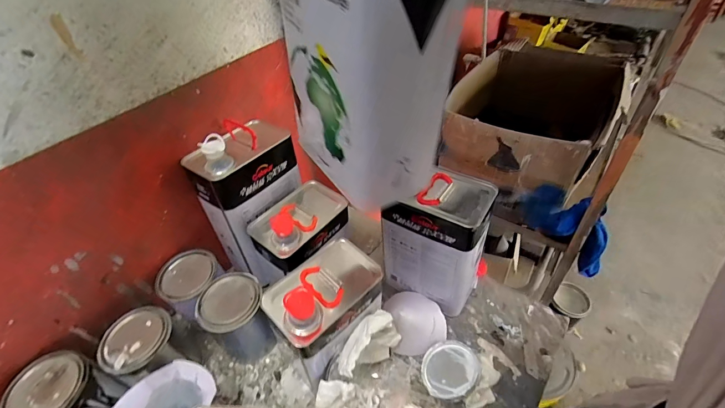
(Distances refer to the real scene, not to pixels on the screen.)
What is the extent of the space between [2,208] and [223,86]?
1.127 feet

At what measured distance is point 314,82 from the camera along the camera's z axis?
0.336 meters

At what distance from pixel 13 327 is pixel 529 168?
3.224 feet

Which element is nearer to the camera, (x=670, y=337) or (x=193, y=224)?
(x=193, y=224)

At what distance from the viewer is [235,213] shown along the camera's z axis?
1.952 feet

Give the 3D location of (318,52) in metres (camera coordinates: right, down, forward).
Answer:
(-0.039, -0.134, 0.306)

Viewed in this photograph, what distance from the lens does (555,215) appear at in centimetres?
87.2

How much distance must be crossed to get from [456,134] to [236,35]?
55.0 centimetres

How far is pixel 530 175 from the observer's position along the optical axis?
0.834 meters

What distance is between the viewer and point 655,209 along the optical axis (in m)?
1.644

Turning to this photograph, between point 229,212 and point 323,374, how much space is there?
0.306 metres

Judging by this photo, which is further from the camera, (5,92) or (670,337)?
(670,337)

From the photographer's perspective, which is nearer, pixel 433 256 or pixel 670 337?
pixel 433 256

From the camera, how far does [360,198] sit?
36.4cm

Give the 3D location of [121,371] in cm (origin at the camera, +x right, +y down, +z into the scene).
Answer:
(-35.0, 24.3, 50.1)

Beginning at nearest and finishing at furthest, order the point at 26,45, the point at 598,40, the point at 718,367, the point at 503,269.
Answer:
the point at 718,367 < the point at 26,45 < the point at 503,269 < the point at 598,40

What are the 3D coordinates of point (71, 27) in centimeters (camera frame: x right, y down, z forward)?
(-35.2, -21.4, 41.8)

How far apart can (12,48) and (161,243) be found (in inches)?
13.53

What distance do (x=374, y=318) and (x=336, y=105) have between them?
0.340 meters

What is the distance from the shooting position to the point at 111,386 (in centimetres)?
53.7

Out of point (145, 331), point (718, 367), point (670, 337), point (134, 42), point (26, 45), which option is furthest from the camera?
point (670, 337)

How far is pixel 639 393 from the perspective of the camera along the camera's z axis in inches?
17.04

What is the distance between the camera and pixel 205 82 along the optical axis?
578 mm
